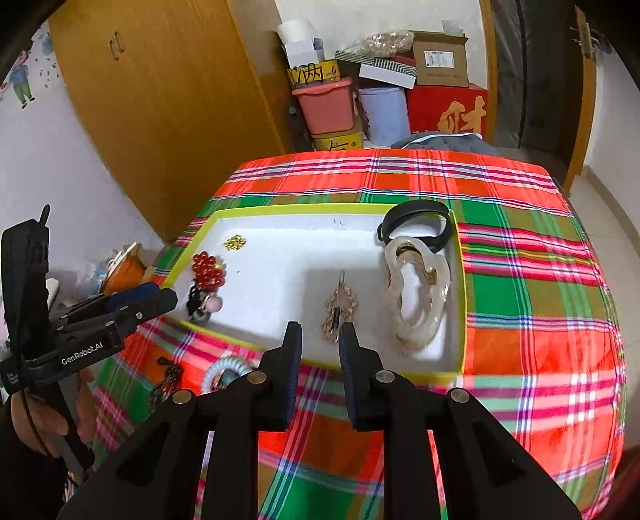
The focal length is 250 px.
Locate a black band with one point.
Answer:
(416, 223)

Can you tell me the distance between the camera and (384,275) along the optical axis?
0.698ft

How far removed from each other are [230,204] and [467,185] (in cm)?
34.2

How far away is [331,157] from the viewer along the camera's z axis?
1.218ft

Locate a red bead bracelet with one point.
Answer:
(208, 270)

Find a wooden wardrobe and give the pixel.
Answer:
(168, 100)

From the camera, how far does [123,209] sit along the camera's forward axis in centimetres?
87.6

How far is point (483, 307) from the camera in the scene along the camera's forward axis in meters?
0.169

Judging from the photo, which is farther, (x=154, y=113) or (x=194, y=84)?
(x=154, y=113)

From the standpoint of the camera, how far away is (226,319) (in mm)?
221

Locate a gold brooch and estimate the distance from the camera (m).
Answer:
[340, 308], 0.196 m

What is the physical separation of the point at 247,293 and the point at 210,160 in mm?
715

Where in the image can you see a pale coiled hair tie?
(224, 369)

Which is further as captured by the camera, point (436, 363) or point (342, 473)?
point (436, 363)

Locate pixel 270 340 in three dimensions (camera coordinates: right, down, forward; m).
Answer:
(-0.040, 0.060, 0.198)

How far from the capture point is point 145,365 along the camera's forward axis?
0.208 metres

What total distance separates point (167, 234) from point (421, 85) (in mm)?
1359

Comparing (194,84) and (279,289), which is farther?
(194,84)

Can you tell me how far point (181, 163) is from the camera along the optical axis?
748 millimetres

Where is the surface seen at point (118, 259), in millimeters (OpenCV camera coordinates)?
(-779, -34, 724)

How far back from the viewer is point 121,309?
5.15 inches

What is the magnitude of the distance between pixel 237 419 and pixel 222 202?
37.2 centimetres
